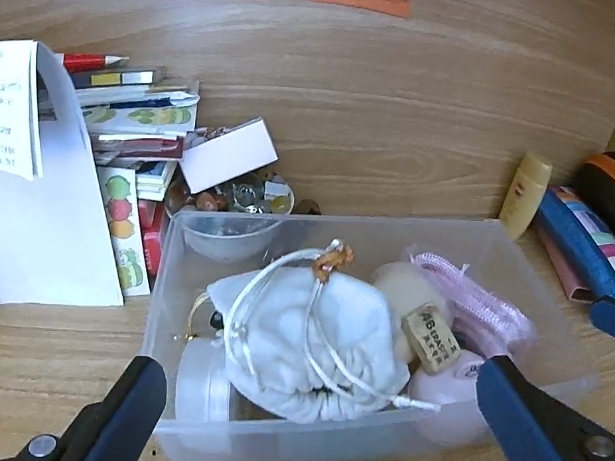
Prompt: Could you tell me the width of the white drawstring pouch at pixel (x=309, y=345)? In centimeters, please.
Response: The span of the white drawstring pouch at pixel (x=309, y=345) from edge to edge is 7.3 centimeters.

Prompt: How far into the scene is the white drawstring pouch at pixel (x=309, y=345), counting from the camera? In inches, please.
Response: From the viewpoint of this photo, the white drawstring pouch at pixel (x=309, y=345) is 6.4 inches away.

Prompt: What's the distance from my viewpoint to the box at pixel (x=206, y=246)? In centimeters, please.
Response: The z-distance from the camera to the box at pixel (x=206, y=246) is 30.3 centimeters.

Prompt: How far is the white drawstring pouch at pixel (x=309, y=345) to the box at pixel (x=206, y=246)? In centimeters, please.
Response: Straight-line distance, the white drawstring pouch at pixel (x=309, y=345) to the box at pixel (x=206, y=246): 16.9 centimeters.

